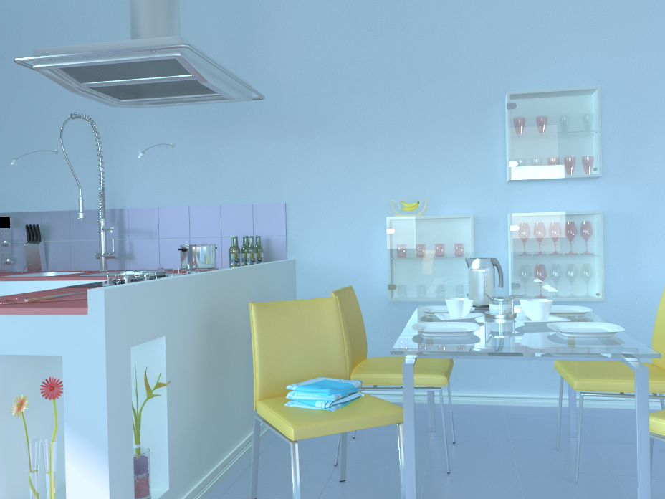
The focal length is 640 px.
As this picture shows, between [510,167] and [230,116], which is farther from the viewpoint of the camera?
[230,116]

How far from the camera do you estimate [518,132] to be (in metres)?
3.21

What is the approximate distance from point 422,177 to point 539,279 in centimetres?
82

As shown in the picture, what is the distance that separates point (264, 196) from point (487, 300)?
1.48 metres

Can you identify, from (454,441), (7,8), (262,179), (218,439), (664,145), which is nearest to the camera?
(218,439)

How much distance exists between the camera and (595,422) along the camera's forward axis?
306 cm

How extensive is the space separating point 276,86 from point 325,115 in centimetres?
34

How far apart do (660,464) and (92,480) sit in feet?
6.86

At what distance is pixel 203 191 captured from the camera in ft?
12.2

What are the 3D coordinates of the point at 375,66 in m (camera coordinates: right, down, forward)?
(0.24, -1.02, 3.51)

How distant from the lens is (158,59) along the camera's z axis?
229 centimetres

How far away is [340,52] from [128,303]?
2.22m

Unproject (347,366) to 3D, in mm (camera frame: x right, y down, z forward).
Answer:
(54, 429, 2346)

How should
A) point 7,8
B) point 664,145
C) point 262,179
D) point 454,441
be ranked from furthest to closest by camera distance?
point 7,8 > point 262,179 > point 664,145 > point 454,441

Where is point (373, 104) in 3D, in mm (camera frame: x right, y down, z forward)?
(229, -806, 3517)

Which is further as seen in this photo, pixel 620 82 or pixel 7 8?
pixel 7 8

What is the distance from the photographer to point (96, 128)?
3862mm

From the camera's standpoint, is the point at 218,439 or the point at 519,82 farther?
the point at 519,82

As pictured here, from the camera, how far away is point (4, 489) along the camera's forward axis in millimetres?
1831

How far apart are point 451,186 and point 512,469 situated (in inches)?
60.5

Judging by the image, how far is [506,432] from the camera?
2.94 m

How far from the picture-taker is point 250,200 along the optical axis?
368 centimetres

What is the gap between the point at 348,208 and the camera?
11.7ft
